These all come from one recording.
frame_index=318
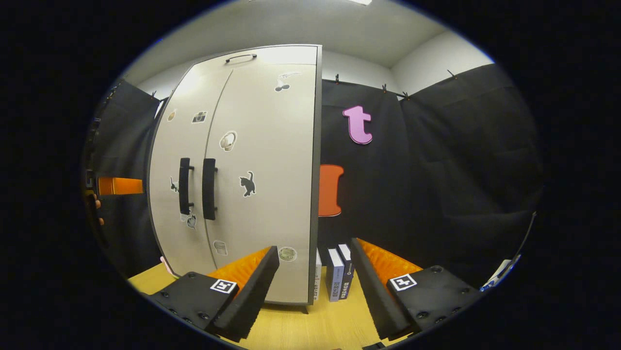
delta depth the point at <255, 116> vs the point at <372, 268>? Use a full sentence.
Along the optical axis, the point at <255, 116> is offset behind the point at <372, 268> by 25.2 cm.

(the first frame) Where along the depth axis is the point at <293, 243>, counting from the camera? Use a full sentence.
In camera coordinates, the point at <293, 243> has a depth of 33.6 cm.

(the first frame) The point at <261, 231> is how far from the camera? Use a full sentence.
The point at <261, 231> lies at roughly 32.7 cm from the camera.

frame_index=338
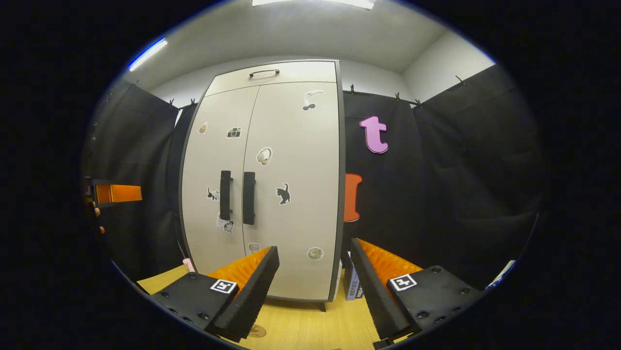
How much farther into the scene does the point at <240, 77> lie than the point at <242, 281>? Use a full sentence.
Along the optical axis, the point at <240, 77> is offset behind the point at <242, 281> by 38.4 cm.

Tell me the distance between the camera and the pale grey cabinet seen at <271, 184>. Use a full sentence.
The camera sees the pale grey cabinet seen at <271, 184> at a depth of 40.0 cm.

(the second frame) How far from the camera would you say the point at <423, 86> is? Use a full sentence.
Along the camera's viewing axis, the point at <423, 86> is 116.8 cm out.

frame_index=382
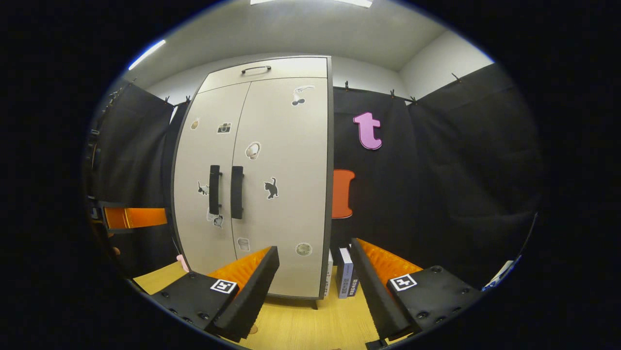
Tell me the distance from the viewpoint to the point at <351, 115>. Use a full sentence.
Judging by eye, the point at <351, 115> is 95.6 cm from the camera.

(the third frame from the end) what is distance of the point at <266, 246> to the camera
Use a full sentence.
From where the picture was taken, the point at <266, 246> is about 32.6 cm away.

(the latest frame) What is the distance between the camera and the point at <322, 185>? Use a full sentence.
The point at <322, 185> is at a depth of 40.4 cm.

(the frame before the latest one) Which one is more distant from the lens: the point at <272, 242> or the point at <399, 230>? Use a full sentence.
Between the point at <399, 230> and the point at <272, 242>, the one that lies farther from the camera is the point at <399, 230>.

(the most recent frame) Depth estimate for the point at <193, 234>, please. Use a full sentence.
Relative to the camera, the point at <193, 234> sits at a depth of 37.5 cm.

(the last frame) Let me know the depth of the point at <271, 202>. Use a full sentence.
The z-distance from the camera to the point at <271, 202> is 39.1 cm.

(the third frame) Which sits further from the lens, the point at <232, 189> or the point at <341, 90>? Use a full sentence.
Of the pair the point at <341, 90> and the point at <232, 189>, the one farther out is the point at <341, 90>.

